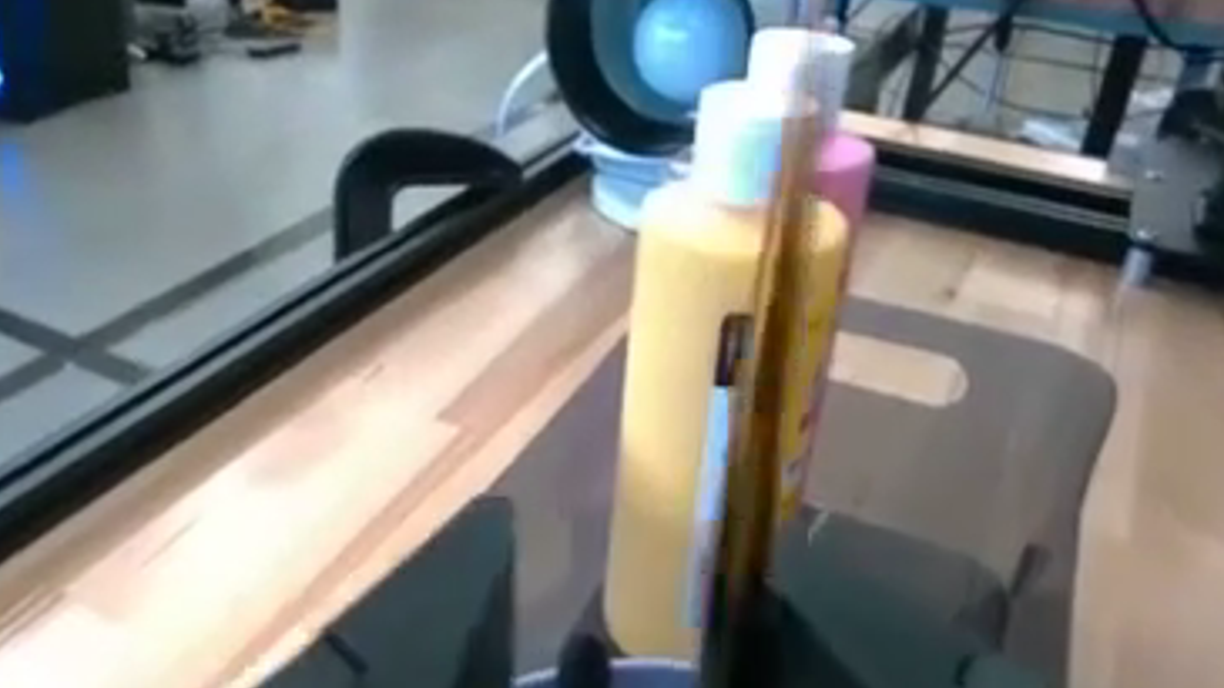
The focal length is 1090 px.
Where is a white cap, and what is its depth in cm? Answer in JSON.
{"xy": [749, 109], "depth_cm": 24.4}
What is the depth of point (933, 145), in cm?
73.9
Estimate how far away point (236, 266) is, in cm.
250.0
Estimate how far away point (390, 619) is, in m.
0.08
